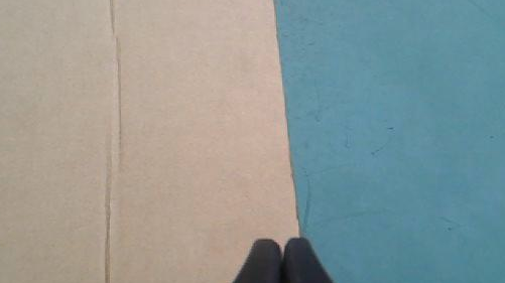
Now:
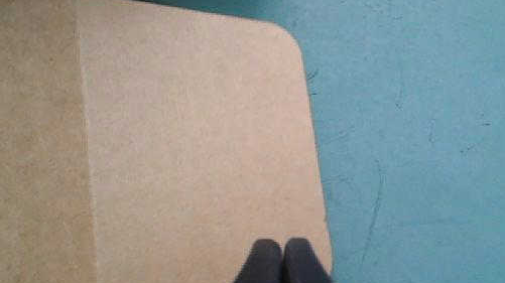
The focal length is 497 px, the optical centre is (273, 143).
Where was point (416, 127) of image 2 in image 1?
[334, 136]
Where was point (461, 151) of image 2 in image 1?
[372, 153]
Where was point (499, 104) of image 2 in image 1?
[399, 110]
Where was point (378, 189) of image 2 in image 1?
[306, 193]
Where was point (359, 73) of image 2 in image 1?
[282, 94]
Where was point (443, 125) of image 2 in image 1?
[355, 132]
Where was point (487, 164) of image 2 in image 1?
[393, 162]
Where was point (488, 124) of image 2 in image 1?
[392, 128]
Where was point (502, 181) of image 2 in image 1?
[407, 175]
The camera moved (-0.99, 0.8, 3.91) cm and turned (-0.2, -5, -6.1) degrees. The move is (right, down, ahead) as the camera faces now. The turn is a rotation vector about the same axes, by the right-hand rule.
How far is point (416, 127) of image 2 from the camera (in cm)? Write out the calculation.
Match in image 1: (334, 136)
Lens distortion: small
Without the rotation = (334, 136) rotated by (0.2, 5, 6.1) degrees = (379, 143)
Shift in x = 379 - 416 = -37 px
Pixels from centre = 379 - 273 = 106 px
Depth = (focal length · move right - pixels from centre · move ahead) / shift = (497 · (-0.99) - 106 · 3.91) / (-37) = (-492.03 - 414.46) / (-37) = -906.49 / (-37) = 24.5 cm
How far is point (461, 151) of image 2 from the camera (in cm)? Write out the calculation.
Match in image 1: (372, 153)
Lens distortion: small
Without the rotation = (372, 153) rotated by (0.2, 5, 6.1) degrees = (416, 164)
Shift in x = 416 - 461 = -45 px
Pixels from centre = 416 - 273 = 143 px
Depth = (focal length · move right - pixels from centre · move ahead) / shift = (497 · (-0.99) - 143 · 3.91) / (-45) = (-492.03 - 559.13) / (-45) = -1051.16 / (-45) = 23.4 cm
